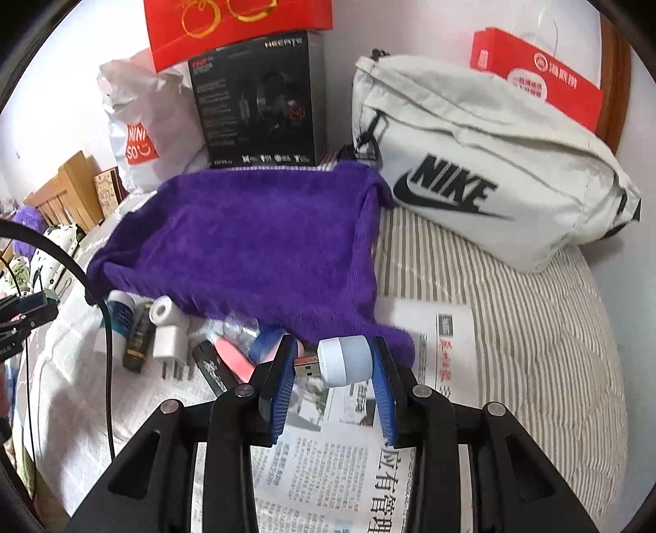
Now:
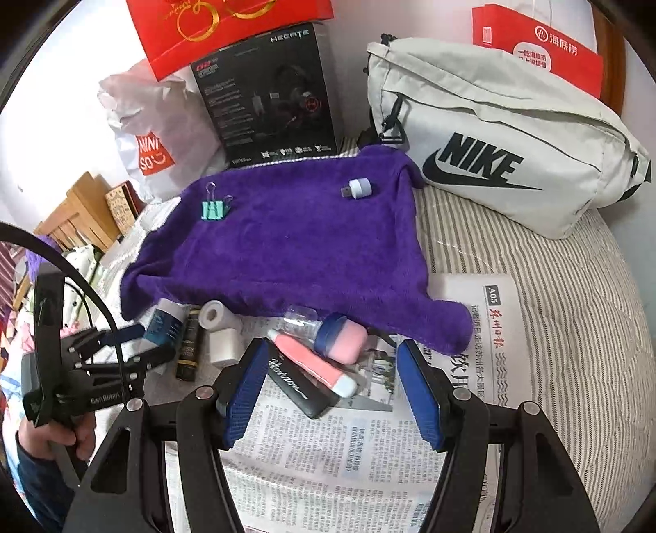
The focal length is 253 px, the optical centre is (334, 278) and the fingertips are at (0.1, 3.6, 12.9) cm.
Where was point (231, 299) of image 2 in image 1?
[182, 298]
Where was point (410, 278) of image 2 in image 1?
[353, 297]
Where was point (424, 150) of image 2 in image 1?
[397, 170]
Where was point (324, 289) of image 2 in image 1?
[267, 298]
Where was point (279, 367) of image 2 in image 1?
[215, 371]
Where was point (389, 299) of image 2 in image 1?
[325, 316]
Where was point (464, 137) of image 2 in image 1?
[438, 159]
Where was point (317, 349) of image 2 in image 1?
[251, 358]
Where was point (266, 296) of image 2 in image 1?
[211, 298]
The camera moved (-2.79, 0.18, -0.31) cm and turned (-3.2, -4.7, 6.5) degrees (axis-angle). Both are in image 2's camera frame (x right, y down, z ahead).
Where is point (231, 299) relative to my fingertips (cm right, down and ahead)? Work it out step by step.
In image 1: (182, 298)
Lens distortion: too large to triangulate
Depth ≈ 21.6 cm
Right of the camera ≈ -9.3 cm
Down from the camera ≈ 2.0 cm
From the fingertips = (right, down, depth) - fingertips = (-9.3, 2.0, 21.6) - (0.1, 3.6, 12.9) = (-9.4, -1.6, 8.7) cm
If I closed now, would that point be between the fingertips? no
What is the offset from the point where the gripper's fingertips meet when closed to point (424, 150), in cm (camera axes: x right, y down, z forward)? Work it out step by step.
In image 1: (397, 170)
Lens distortion: too large to triangulate
Depth ≈ 25.5 cm
Right of the camera ≈ 10.6 cm
Down from the camera ≈ -14.9 cm
From the fingertips = (right, down, depth) - fingertips = (10.6, -14.9, 25.5) - (0.1, 3.6, 12.9) = (10.5, -18.5, 12.6) cm
If I closed now, would that point be between the fingertips? no
